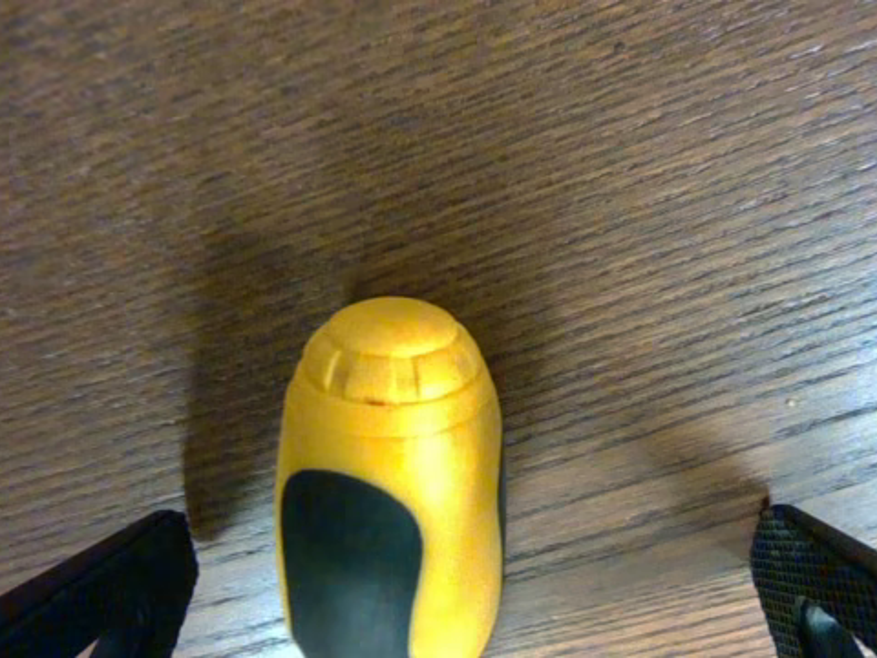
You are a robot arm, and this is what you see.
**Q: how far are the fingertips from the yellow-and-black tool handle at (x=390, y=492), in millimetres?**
~36 mm

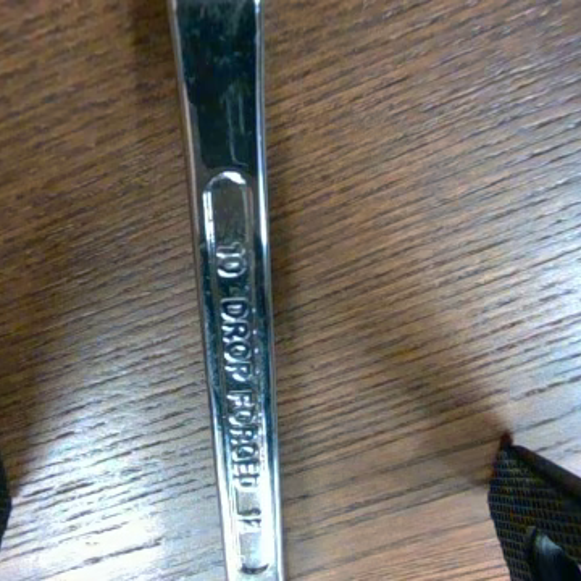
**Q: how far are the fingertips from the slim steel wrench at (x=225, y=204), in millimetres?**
~52 mm

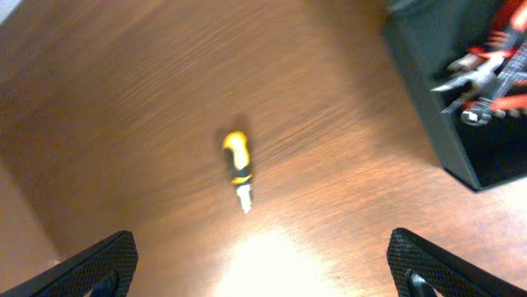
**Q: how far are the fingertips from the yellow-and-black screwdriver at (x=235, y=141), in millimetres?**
~269 mm

